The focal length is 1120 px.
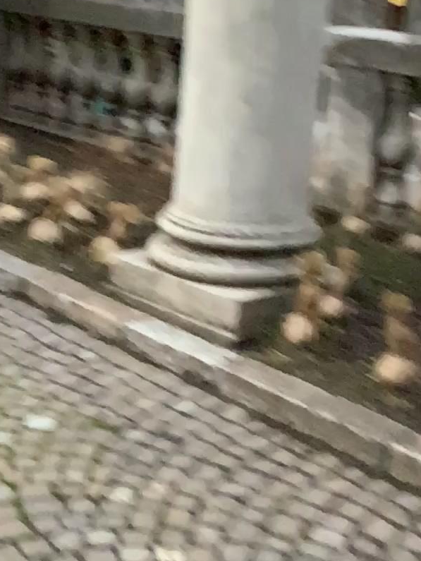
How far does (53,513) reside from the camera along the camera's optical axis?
2.97 metres

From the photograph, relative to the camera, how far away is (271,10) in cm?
391

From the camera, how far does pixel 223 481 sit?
325 cm

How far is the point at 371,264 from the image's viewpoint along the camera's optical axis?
4581 mm

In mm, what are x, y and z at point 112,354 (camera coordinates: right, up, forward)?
(-362, -271, 4144)

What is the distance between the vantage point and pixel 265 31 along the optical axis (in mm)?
3931

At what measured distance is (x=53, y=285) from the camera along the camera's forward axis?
14.3ft

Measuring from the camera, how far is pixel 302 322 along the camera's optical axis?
4006 millimetres

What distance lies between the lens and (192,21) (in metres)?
4.08

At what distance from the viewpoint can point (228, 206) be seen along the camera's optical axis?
418 centimetres
